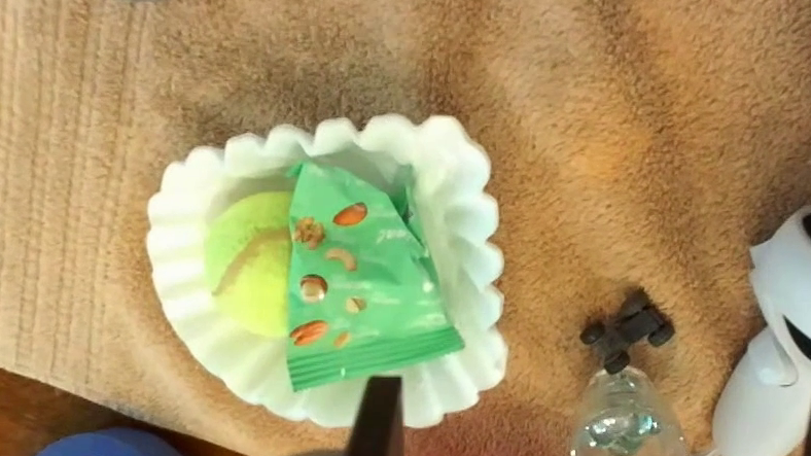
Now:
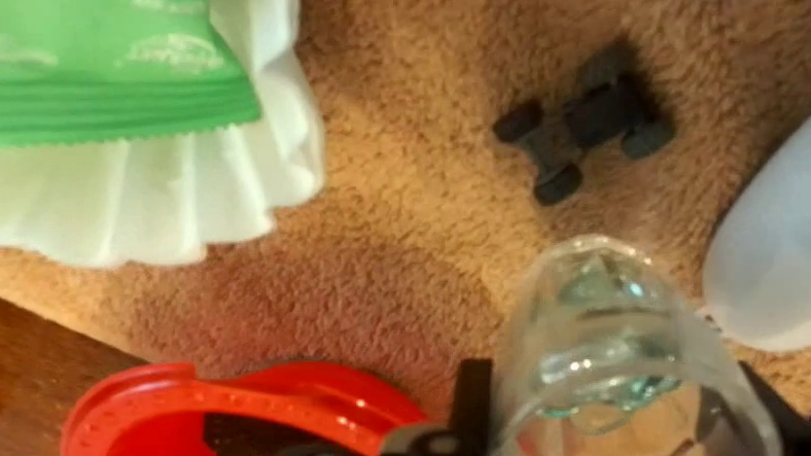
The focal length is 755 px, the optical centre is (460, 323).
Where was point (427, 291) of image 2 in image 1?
[547, 429]
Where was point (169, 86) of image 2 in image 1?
[427, 338]
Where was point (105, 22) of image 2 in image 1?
[405, 314]
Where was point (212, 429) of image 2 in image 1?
out of view
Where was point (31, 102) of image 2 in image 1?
[371, 354]
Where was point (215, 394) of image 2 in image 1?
out of view
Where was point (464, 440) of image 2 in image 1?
on the gripper
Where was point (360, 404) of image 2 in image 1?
out of view
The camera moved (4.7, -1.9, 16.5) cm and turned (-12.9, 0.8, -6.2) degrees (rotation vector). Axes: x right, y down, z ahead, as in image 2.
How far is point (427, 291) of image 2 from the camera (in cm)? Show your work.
Same point in image 1: (547, 429)
Lens distortion: small
With the camera's turn undone = (547, 429) rotated by (12.9, -0.8, 6.2) degrees = (533, 267)
Disparity in x = 533 − 427 = 106 px
Pixels from centre = 533 − 460 = 73 px
Depth = (focal length × move right − pixels from centre × move ahead) ÷ disparity = (755 × 4.7 − 73 × 16.5) ÷ 106 = (3548.5 − 1204.5) ÷ 106 = 2344 ÷ 106 = 22.1 cm
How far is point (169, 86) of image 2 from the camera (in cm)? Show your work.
Same point in image 1: (427, 338)
Lens distortion: small
With the camera's turn undone = (427, 338) rotated by (12.9, -0.8, 6.2) degrees = (423, 162)
Disparity in x = 423 − 169 = 254 px
Pixels from centre = 423 − 460 = -37 px
Depth = (focal length × move right − pixels from centre × move ahead) ÷ disparity = (755 × 4.7 − (-37) × 16.5) ÷ 254 = (3548.5 − (-610.5)) ÷ 254 = 4159 ÷ 254 = 16.4 cm
